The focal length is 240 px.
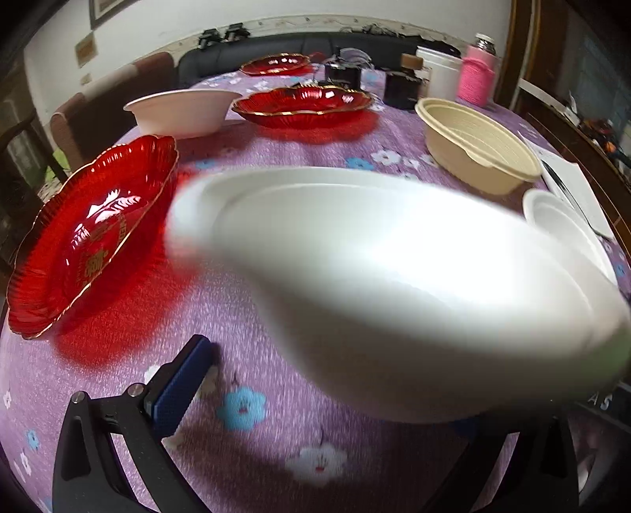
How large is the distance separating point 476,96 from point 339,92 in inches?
13.81

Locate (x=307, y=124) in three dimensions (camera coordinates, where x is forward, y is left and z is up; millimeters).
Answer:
(225, 8, 149)

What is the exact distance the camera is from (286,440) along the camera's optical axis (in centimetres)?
8.7

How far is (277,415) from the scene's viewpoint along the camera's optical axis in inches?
3.71

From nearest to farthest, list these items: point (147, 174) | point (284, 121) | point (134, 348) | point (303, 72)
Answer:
point (134, 348) < point (147, 174) < point (284, 121) < point (303, 72)

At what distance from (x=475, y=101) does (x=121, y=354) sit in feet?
2.191

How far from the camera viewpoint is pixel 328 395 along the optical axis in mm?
101

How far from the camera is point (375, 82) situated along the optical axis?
0.372 metres

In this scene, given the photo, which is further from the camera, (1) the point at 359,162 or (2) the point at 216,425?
(1) the point at 359,162

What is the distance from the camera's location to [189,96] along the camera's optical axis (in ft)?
0.520

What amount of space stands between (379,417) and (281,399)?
0.150 ft

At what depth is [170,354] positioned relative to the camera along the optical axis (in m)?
0.108

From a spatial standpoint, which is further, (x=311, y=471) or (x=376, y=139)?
(x=376, y=139)

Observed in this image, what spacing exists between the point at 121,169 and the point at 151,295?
14.1cm

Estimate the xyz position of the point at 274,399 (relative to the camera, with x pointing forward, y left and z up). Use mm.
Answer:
(99, 18, -62)

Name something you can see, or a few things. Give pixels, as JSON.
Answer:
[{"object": "tilted bowl", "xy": [394, 284]}]

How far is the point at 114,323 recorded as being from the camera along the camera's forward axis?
114 millimetres

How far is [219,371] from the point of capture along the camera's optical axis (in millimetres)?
105
